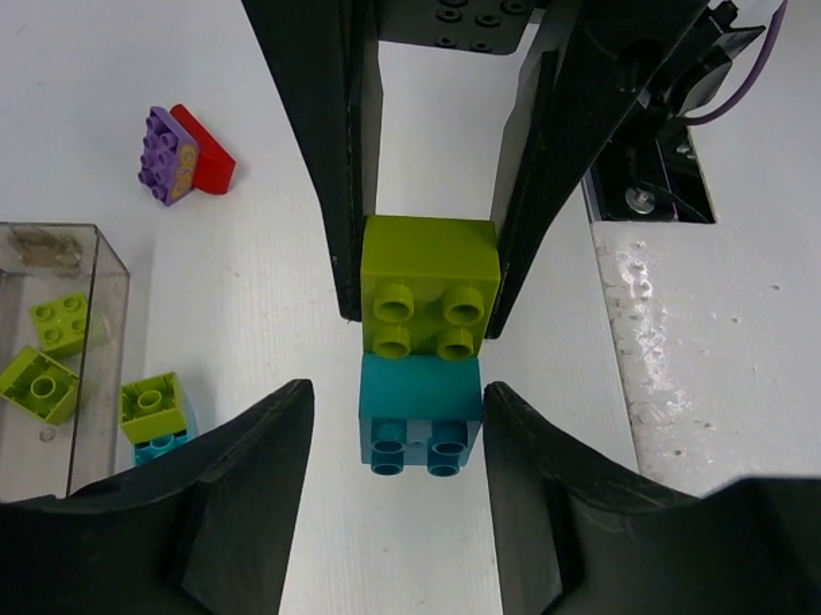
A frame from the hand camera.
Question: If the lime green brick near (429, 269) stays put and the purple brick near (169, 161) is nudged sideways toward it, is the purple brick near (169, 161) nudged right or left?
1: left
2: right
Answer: 2

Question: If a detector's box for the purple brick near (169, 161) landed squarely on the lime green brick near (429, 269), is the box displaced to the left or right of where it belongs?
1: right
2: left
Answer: 1

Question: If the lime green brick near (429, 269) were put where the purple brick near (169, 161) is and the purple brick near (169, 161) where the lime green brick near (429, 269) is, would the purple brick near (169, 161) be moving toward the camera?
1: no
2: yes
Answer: 2

